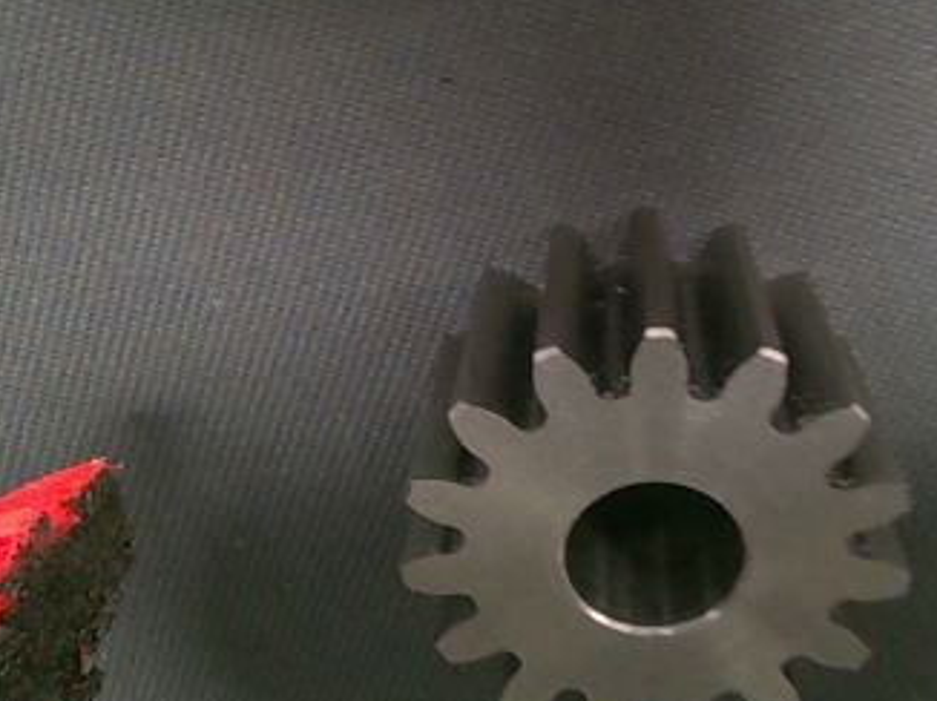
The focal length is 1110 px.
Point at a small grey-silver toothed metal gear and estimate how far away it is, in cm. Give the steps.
Position in the image: (636, 561)
Edges: (418, 470), (903, 485)
Span in pixels = sqrt((903 - 418)^2 + (485 - 470)^2) = 485 px
Physical span ≈ 3.9 cm
Distance from the camera = focal length * physical span / span in pixels = 1110 * 3.9 / 485 = 8.9 cm
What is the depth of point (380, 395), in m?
0.111
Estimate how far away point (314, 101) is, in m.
0.100
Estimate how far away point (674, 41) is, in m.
0.097
